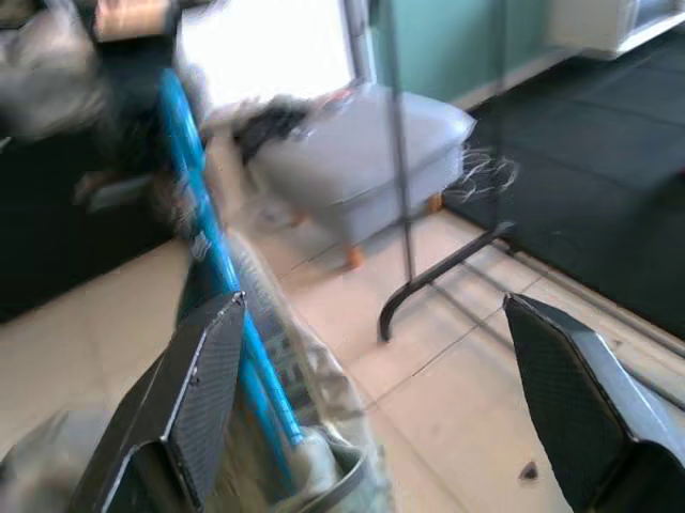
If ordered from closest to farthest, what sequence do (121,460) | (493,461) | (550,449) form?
(121,460) < (550,449) < (493,461)

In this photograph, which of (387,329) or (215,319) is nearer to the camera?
(215,319)

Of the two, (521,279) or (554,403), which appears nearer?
(554,403)

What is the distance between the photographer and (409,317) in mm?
1160

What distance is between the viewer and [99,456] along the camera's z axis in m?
0.065

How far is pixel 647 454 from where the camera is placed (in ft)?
0.210

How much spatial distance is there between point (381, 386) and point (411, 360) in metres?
0.099

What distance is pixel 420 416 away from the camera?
3.153 ft

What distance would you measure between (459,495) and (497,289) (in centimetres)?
53.2

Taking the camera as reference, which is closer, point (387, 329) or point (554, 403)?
point (554, 403)

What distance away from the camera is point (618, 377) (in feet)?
0.243

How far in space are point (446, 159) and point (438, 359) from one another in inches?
21.43

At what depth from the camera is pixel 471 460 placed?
876 mm

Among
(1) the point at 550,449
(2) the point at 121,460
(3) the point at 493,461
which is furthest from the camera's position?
(3) the point at 493,461

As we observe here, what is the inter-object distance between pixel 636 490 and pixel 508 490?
0.917 meters

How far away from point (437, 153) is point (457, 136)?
3.34 inches

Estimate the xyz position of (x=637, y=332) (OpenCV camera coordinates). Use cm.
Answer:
(67.6, 19.4, 97.5)

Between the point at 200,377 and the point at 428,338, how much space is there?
107.4 centimetres

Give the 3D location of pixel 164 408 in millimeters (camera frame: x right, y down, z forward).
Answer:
(-29, 26, 69)

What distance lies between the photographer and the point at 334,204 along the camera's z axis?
1.101 meters

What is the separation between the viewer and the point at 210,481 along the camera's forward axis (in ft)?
0.261

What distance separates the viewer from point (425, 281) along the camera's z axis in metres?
1.072

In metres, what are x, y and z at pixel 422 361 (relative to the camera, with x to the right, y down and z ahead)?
(0.198, 0.279, 1.056)
